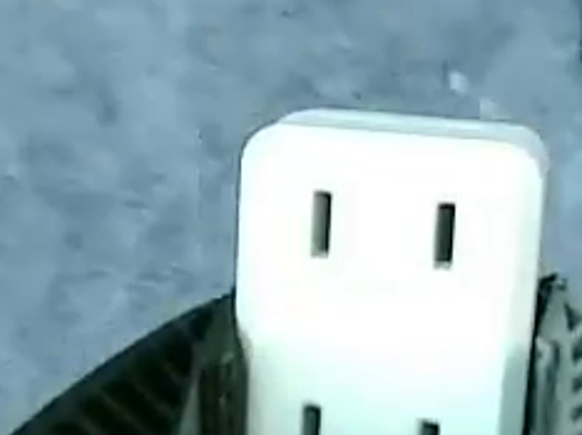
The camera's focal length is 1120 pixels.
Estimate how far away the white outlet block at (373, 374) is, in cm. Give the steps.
Physical size ≈ 3.0 cm
Edge pixels: (250, 366), (525, 386)
Size in pixels = sqrt((525 - 250)^2 + (386 - 366)^2) = 276 px
Distance from the camera = focal length * physical size / size in pixels = 1120 * 3.0 / 276 = 12.2 cm
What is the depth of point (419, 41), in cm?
20.3
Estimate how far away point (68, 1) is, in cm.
20.3
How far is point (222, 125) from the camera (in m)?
0.21
